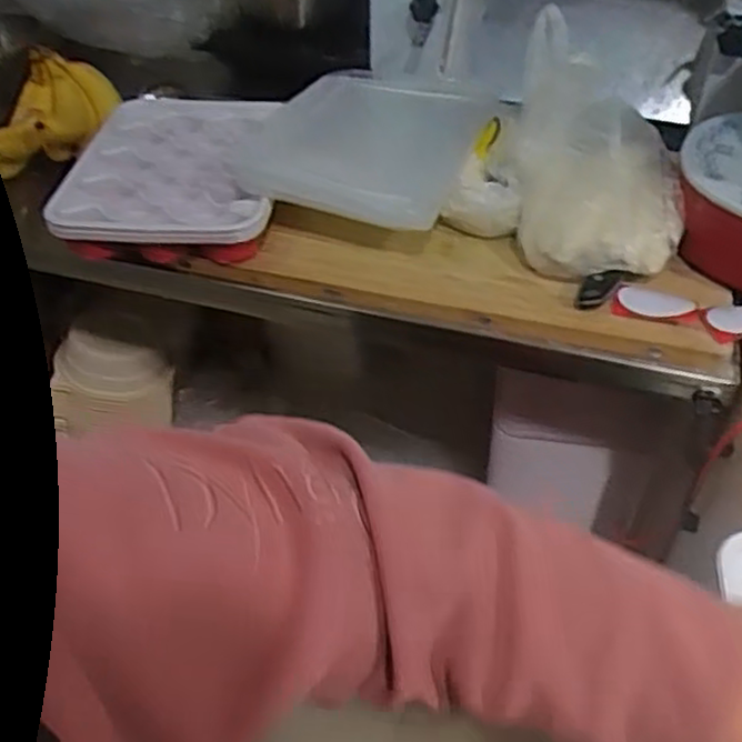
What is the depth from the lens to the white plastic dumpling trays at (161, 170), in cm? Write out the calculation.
Edges: (47, 200), (272, 209)
True size parallel to the image plane ≈ 24.9 cm
Size in the image = √((272 - 47)² + (209 - 200)²) = 225 px
Focal length ≈ 780 px
Depth = focal length × true size / size in the image = 780 × 24.9 / 225 = 86.3 cm
